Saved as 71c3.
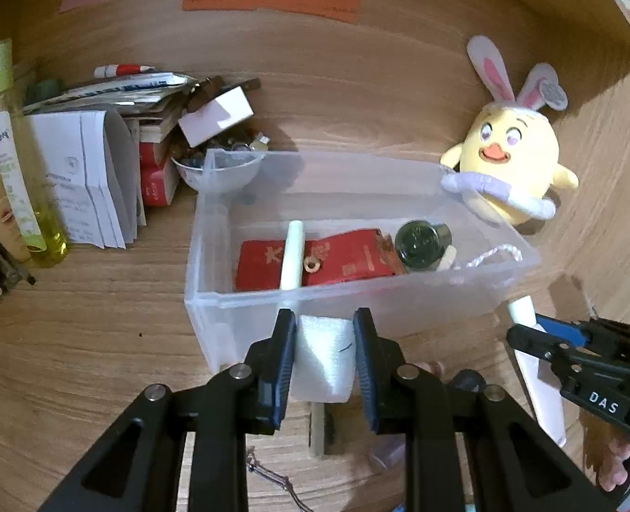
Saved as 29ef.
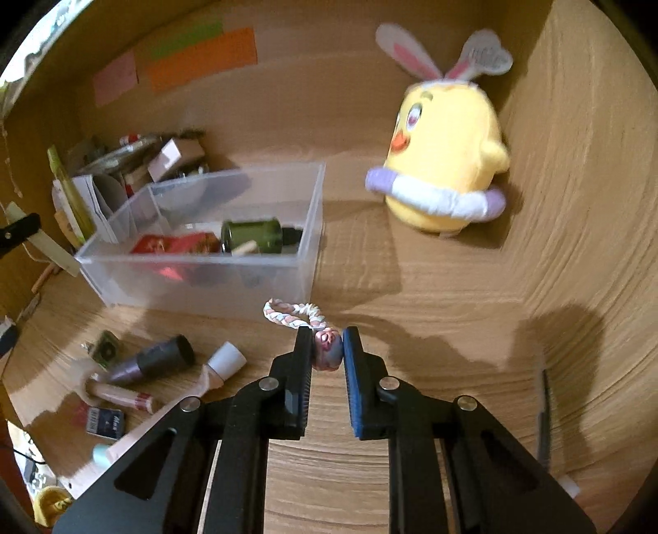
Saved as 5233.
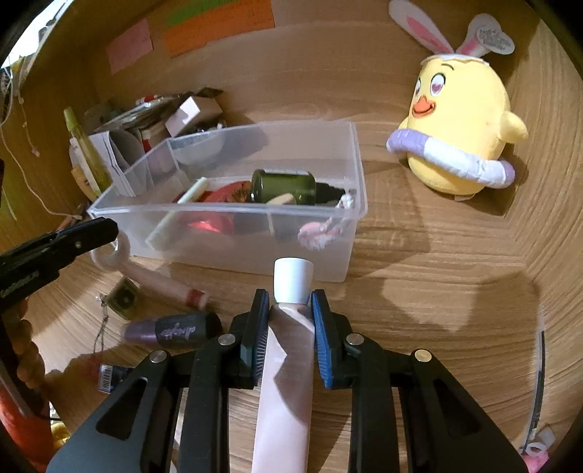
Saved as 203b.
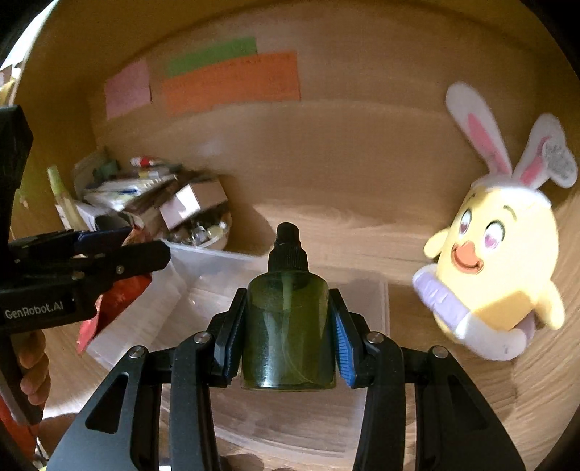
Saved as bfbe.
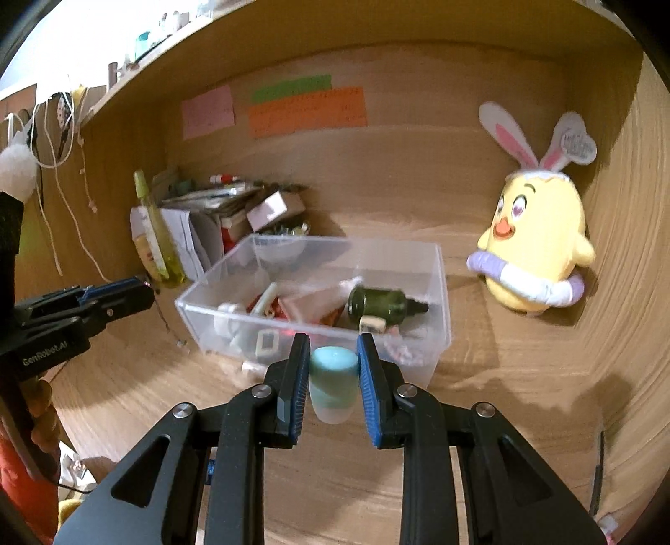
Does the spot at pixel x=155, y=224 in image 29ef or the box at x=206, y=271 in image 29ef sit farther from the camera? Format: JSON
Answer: {"value": "spot at pixel x=155, y=224 in image 29ef"}
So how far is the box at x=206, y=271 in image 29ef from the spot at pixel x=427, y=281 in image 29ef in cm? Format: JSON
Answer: {"value_cm": 19.2}
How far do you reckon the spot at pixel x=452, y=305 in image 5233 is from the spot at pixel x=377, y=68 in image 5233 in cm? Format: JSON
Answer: {"value_cm": 31.7}
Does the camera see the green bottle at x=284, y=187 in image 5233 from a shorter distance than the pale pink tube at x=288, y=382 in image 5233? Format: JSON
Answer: {"value": false}
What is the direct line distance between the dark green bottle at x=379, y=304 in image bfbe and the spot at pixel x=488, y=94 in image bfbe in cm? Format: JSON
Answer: {"value_cm": 33.3}
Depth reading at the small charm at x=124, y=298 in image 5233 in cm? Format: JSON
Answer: {"value_cm": 16.2}
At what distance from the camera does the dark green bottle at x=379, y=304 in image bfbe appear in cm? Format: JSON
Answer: {"value_cm": 25.3}
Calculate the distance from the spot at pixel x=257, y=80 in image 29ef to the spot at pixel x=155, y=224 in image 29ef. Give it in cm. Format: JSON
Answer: {"value_cm": 25.9}
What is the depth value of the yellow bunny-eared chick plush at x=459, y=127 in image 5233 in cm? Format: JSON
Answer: {"value_cm": 14.4}
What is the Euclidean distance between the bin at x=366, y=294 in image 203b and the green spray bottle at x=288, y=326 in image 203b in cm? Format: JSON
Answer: {"value_cm": 12.4}
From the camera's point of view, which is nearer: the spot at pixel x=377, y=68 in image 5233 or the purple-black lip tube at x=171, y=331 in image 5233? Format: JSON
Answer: {"value": "purple-black lip tube at x=171, y=331 in image 5233"}
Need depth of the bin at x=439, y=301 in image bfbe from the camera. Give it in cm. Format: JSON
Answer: {"value_cm": 21.6}
